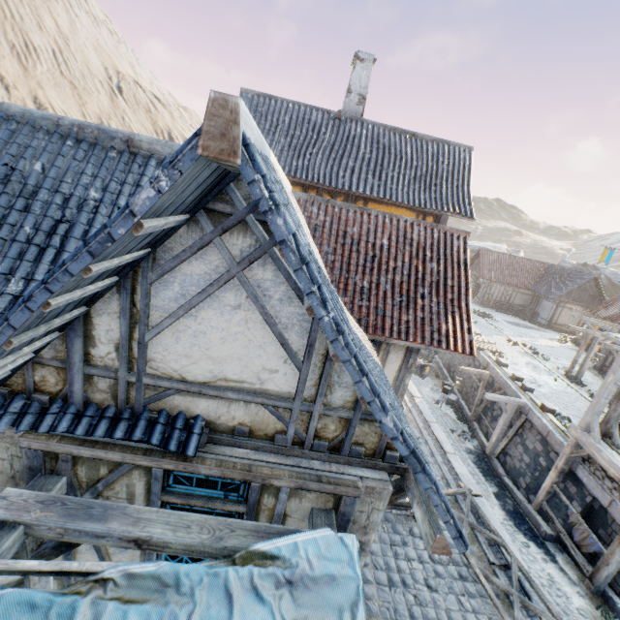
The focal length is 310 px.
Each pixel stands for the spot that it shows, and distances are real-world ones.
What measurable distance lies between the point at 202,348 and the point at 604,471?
506 inches

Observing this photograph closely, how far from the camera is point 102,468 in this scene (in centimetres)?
316

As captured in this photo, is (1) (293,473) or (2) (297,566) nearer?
(2) (297,566)

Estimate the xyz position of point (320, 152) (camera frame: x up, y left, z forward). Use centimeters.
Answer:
(628, -41, 1236)

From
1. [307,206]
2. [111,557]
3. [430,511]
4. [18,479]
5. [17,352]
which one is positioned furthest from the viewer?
[307,206]

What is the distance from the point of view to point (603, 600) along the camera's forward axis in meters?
8.62

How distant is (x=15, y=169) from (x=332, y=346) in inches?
189

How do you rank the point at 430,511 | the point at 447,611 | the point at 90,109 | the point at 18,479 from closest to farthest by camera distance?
1. the point at 430,511
2. the point at 18,479
3. the point at 447,611
4. the point at 90,109

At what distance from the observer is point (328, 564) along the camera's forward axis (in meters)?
2.73

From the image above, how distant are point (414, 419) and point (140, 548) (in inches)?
379

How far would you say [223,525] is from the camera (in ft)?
9.50

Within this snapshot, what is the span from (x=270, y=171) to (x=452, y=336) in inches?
285

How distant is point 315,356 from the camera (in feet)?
10.2

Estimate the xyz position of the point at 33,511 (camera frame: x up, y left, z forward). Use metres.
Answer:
(-1.73, 2.37, 2.66)

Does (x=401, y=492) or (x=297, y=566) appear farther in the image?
(x=401, y=492)

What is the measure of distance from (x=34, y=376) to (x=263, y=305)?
8.01ft

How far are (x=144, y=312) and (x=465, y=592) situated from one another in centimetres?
743

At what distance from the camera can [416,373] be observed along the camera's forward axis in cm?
2181

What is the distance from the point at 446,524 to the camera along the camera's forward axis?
8.90 feet

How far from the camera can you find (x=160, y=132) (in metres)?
61.1

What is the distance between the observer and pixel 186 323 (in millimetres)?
2963

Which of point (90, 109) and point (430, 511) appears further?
point (90, 109)

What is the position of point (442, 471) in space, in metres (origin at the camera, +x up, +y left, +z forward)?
(-4.46, -3.66, 8.57)
